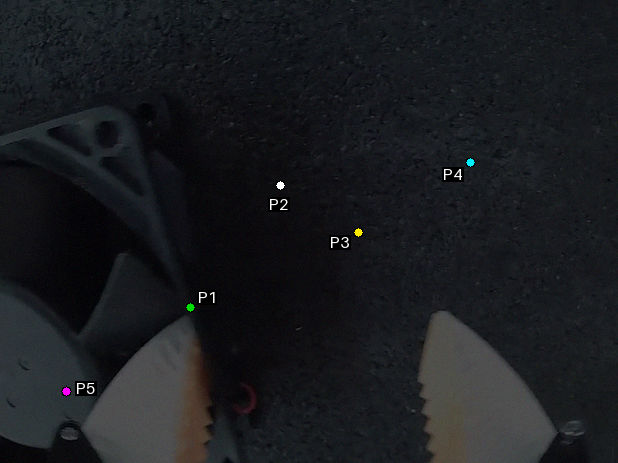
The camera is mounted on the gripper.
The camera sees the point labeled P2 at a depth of 106mm.
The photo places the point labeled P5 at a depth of 94mm.
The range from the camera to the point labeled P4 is 102mm.
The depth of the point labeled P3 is 109mm.
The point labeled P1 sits 109mm from the camera.
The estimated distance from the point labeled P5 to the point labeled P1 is 34mm.
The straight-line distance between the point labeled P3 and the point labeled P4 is 27mm.
